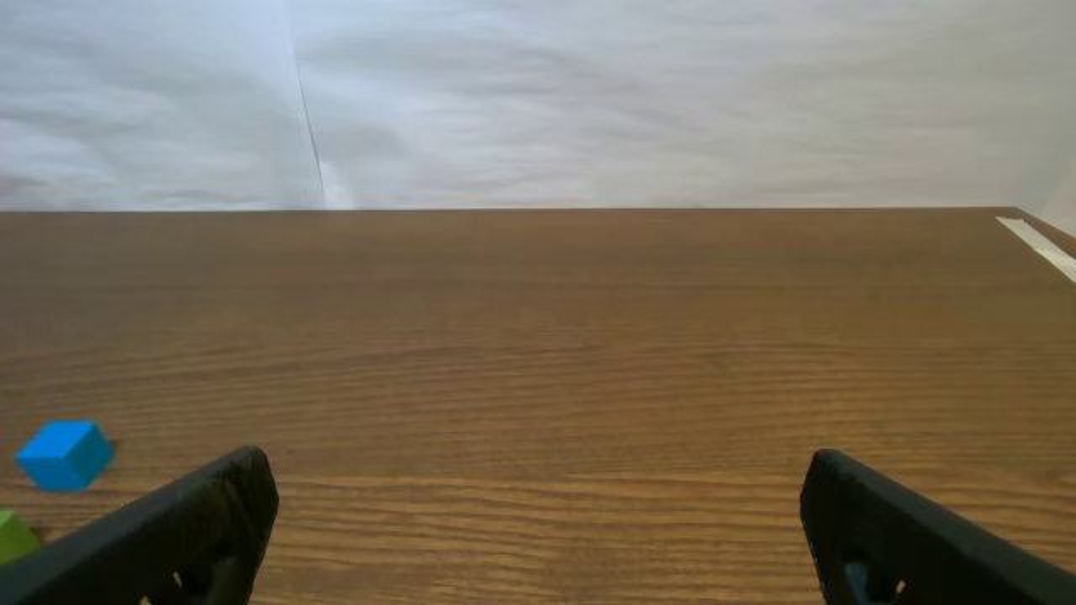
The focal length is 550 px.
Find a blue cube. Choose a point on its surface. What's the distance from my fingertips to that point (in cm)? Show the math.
Where the fingertips would meet: pixel (537, 477), depth: about 9.9 cm
Blue cube: pixel (64, 456), depth: about 29.4 cm
Ahead = object depth - fingertip depth = 29.4 - 9.9 = 19.5 cm
Right of the fingertips: about -25.4 cm
Down from the fingertips: about 4.9 cm
Distance = sqrt(ahead^2 + right^2 + down^2) = sqrt(19.5^2 + (-25.4)^2 + 4.9^2) = 32.4 cm
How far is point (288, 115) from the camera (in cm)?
57.6
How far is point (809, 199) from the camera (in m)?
0.63
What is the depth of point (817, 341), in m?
0.42
